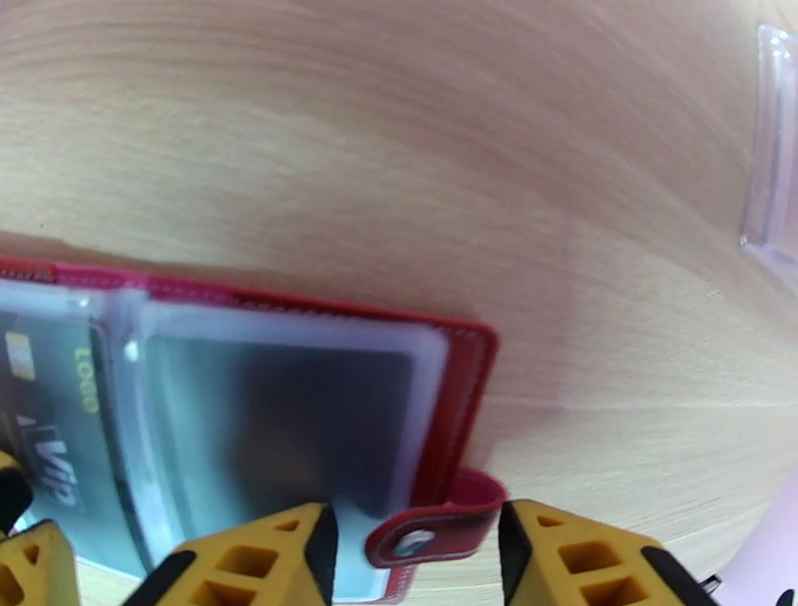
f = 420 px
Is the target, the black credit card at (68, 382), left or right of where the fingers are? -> left
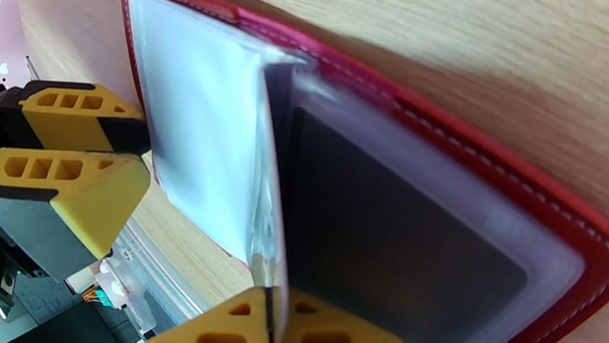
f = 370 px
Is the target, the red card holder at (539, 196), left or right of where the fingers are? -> right
